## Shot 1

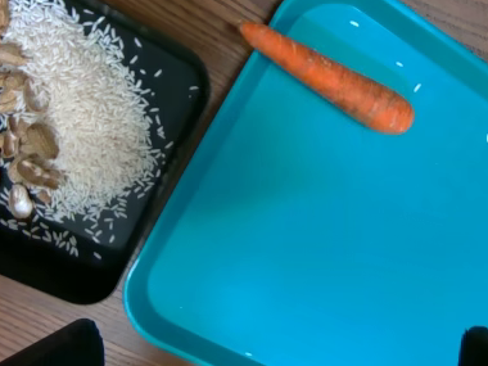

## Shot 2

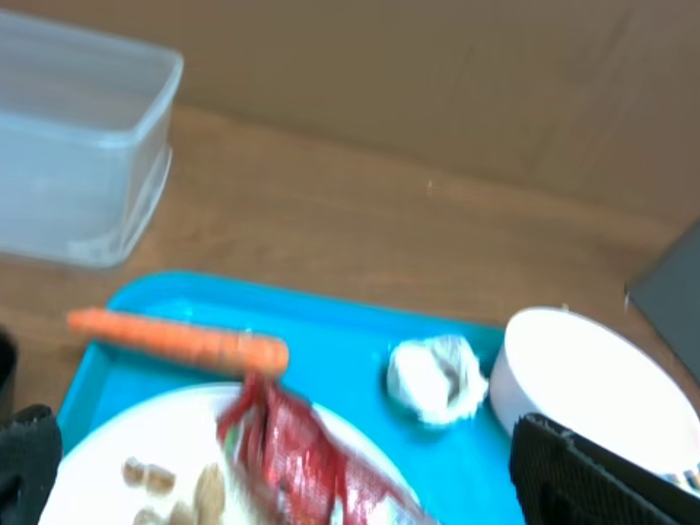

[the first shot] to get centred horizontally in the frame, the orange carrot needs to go left.
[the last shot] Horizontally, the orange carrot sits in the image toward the left.
